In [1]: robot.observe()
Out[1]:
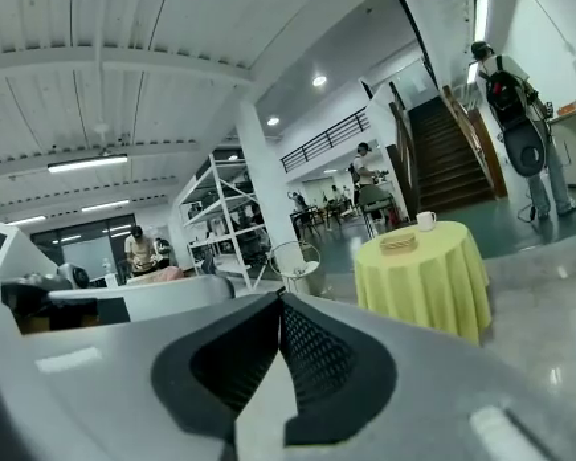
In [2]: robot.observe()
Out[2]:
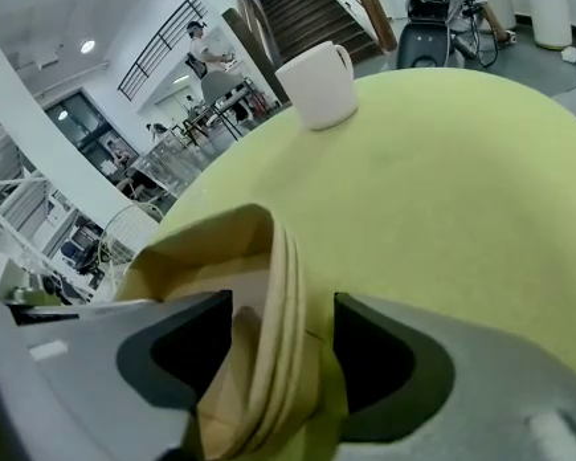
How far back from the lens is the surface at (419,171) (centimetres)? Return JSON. {"answer_cm": 12}
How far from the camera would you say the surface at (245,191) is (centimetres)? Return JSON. {"answer_cm": 25}
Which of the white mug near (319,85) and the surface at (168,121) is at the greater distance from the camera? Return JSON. {"answer": "surface at (168,121)"}
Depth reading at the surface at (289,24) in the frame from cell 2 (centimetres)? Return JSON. {"answer_cm": 211}
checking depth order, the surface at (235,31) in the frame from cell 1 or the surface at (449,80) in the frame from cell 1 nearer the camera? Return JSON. {"answer": "surface at (235,31) in the frame from cell 1"}
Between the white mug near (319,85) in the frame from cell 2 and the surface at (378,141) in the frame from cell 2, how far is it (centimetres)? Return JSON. {"answer_cm": 10}
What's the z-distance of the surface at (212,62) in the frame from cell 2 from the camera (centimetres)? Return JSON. {"answer_cm": 188}
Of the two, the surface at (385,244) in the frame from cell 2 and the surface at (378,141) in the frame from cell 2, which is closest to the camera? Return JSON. {"answer": "surface at (385,244) in the frame from cell 2"}
